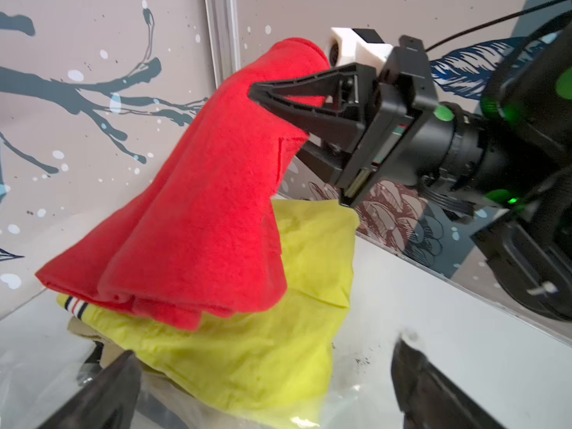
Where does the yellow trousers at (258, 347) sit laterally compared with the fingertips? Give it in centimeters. 0.7 cm to the left
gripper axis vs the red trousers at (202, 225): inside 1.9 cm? nope
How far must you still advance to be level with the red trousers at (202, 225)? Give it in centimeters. 5.4 cm
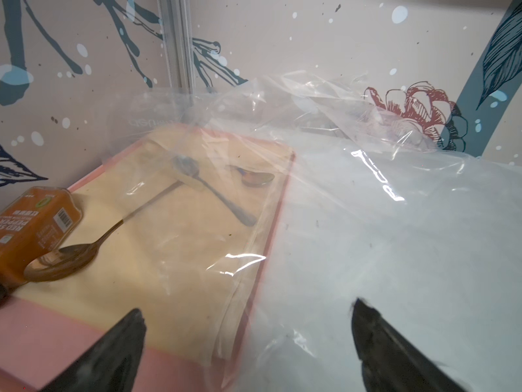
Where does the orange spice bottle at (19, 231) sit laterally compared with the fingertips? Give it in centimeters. 20.6 cm to the left
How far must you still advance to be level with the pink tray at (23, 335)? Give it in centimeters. 4.1 cm
